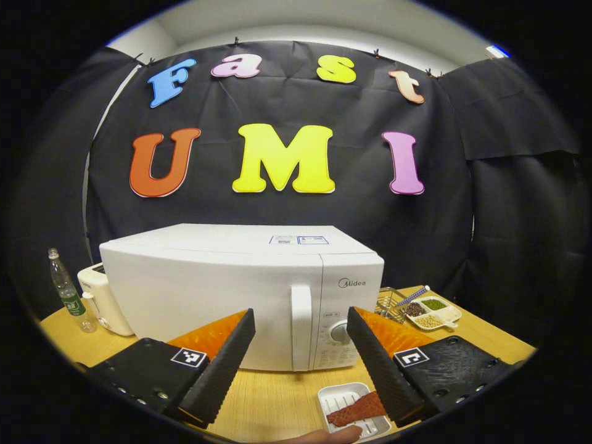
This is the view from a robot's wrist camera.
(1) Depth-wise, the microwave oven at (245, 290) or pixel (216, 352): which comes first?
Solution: Pixel (216, 352)
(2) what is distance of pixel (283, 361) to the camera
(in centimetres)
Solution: 21.4 cm
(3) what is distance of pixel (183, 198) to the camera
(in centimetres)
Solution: 59.2 cm
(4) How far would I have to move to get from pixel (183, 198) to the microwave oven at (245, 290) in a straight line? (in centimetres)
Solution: 54.7 cm
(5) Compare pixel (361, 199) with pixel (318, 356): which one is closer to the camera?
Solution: Pixel (318, 356)
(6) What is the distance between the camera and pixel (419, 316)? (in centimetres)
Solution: 35.2 cm
